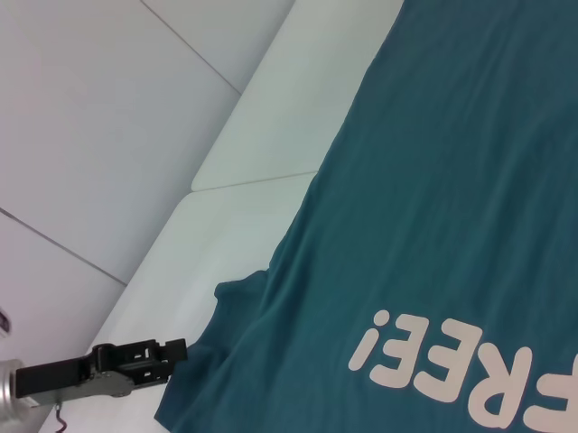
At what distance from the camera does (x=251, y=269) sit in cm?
59.5

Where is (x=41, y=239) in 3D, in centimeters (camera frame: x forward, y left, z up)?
(77.2, 35.4, -2.9)

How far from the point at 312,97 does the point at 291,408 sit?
0.438 metres

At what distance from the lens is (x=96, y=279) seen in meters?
0.819

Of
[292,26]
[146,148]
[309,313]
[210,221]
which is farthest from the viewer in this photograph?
[292,26]

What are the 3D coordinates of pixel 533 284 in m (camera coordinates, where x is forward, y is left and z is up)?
(0.342, -0.148, -0.041)

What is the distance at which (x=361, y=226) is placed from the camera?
0.496 metres

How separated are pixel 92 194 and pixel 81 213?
3.2 centimetres

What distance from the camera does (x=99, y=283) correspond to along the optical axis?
32.39 inches

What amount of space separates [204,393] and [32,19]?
0.564 metres

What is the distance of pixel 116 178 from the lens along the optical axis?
0.828 m

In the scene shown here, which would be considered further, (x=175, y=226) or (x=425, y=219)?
(x=175, y=226)

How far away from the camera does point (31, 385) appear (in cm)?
48.7

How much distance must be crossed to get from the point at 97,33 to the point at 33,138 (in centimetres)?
18.0

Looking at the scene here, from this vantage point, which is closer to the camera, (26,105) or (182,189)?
(26,105)

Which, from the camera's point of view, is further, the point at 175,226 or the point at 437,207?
the point at 175,226

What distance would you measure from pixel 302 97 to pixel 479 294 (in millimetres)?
463

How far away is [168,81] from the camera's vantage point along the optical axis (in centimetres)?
87.2

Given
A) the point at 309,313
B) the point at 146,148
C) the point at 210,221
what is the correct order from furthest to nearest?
the point at 146,148
the point at 210,221
the point at 309,313

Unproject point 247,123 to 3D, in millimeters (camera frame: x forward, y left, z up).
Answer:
(854, 74, 150)

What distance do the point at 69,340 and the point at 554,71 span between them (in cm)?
70.8

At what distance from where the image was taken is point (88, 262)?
31.99 inches

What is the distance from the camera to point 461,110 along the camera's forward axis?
0.489m
